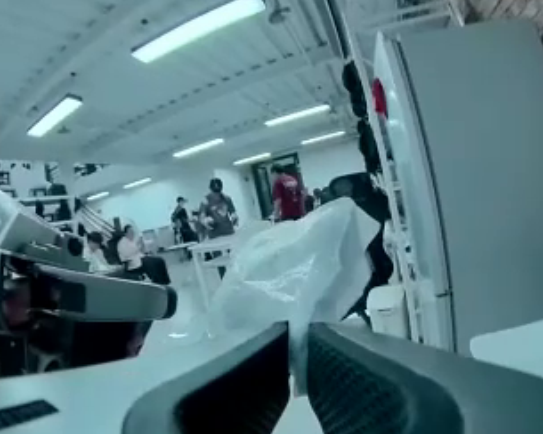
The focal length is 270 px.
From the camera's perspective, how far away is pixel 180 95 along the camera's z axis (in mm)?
3747

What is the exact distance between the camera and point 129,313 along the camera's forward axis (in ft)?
0.678

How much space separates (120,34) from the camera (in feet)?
6.300

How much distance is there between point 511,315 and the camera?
68.3 cm

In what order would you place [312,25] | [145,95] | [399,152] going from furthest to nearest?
[145,95] → [312,25] → [399,152]

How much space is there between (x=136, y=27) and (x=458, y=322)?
3.179 metres

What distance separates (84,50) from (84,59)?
0.149 m

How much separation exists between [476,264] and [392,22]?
135.4cm

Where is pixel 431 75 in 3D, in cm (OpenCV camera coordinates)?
(49.4, -43.5, 67.8)

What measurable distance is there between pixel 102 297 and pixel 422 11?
1.825 metres

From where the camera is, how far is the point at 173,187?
4151 millimetres

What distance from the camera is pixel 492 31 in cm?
58.0

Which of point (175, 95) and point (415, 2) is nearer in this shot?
point (415, 2)

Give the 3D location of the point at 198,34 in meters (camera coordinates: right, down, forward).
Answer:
(-0.645, -1.512, 1.942)

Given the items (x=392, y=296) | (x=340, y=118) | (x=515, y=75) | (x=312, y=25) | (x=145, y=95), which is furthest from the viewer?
(x=340, y=118)

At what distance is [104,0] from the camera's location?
170.0 centimetres

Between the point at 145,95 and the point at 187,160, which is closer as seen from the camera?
the point at 145,95

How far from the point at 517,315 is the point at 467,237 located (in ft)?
1.161

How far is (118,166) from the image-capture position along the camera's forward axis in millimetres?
4037

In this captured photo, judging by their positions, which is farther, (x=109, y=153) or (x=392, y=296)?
(x=109, y=153)

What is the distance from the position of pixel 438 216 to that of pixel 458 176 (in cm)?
13.6

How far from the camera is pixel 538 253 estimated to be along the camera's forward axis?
2.075 feet

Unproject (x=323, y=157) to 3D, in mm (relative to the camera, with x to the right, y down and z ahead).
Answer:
(860, -995, 4356)
